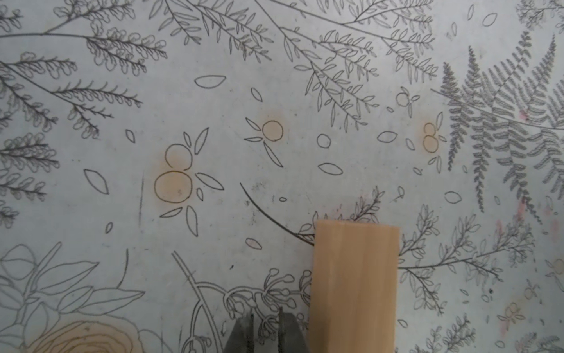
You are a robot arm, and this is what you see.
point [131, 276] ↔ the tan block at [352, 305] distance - 77 mm
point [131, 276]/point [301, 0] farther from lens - Point [301, 0]
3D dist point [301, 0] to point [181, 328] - 127 mm
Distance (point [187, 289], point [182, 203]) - 28 mm
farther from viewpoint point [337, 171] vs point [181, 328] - Point [337, 171]
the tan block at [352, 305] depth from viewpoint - 95 mm
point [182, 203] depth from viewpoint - 90 mm
